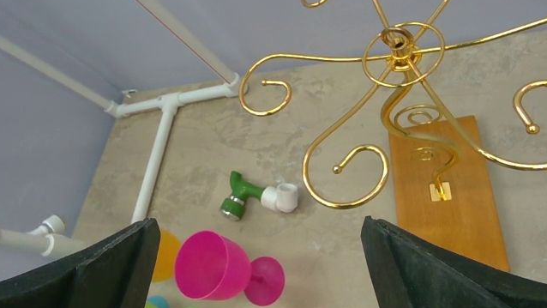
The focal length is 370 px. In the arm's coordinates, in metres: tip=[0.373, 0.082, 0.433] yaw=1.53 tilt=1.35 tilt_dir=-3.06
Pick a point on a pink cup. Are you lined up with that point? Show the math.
Pink cup: at (225, 279)
Where the gripper would land if it went straight down: (423, 304)
Offset right in the picture ~ -0.196 m
Offset up in the picture ~ 0.026 m
Picture right, in the arm's axes = (cos(yaw), sin(yaw)) = (cos(1.53), sin(1.53)) = (0.041, 0.999)
Picture up, in the arm's axes = (-sin(yaw), cos(yaw)) = (-0.999, 0.041)
Move = offset right * picture right + offset up * picture up = -0.196 * (0.041, 0.999) + 0.026 * (-0.999, 0.041) = (-0.034, -0.195) m
New position = tip + move = (0.373, 0.082) + (-0.034, -0.195) = (0.339, -0.113) m
Distance to move = sqrt((-0.034)**2 + (-0.195)**2) = 0.198 m
Lined up (within 0.02 m)? 0.198 >= 0.02, so no
